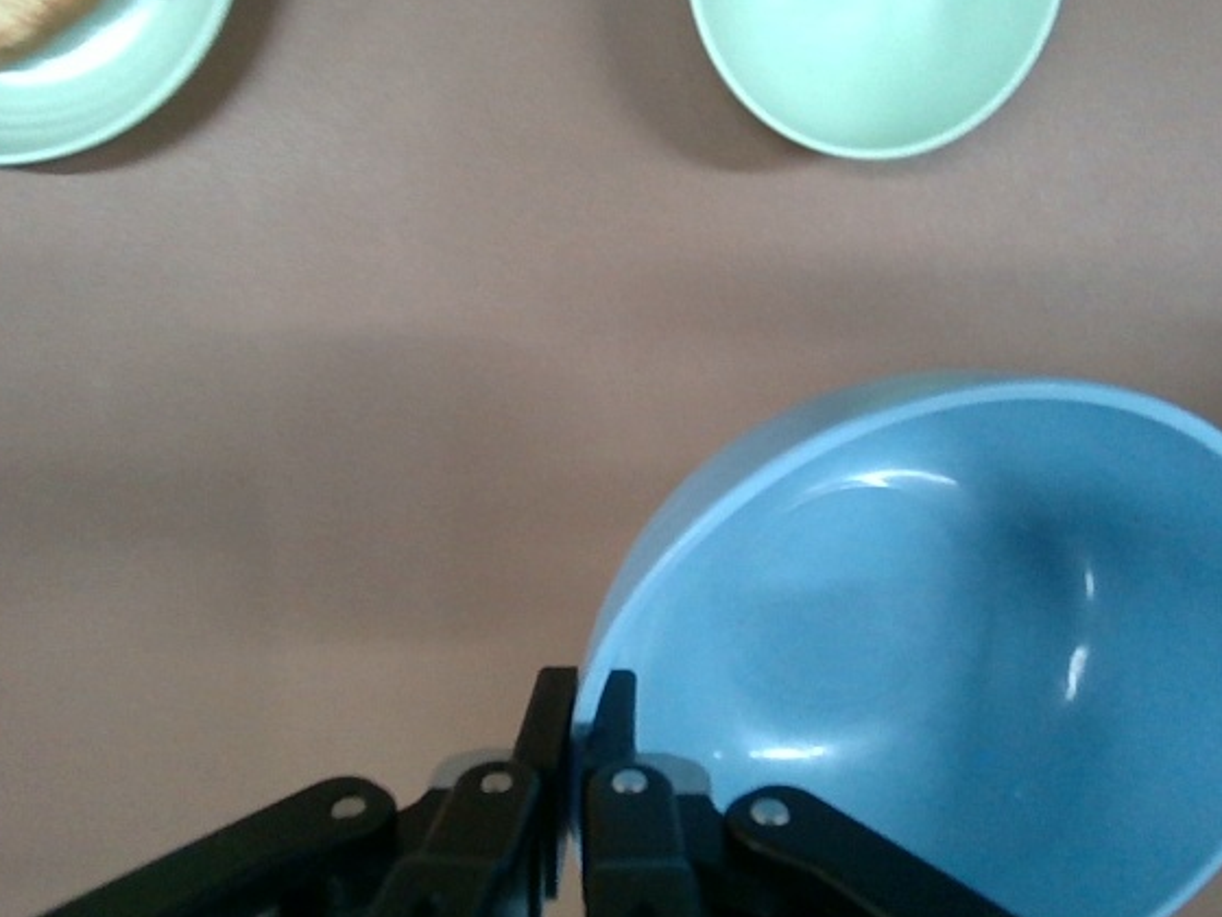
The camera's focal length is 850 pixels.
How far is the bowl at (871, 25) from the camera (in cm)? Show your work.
Actual size ≈ 12.7 cm
Opposite edges: (697, 27), (1050, 27)
Size in pixels = 1050 - 697 = 353 px
Distance = focal length × actual size / size in pixels = 850 × 12.7 / 353 = 30.6 cm
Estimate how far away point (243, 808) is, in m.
0.40
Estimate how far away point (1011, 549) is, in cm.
18.2
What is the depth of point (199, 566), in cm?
37.1
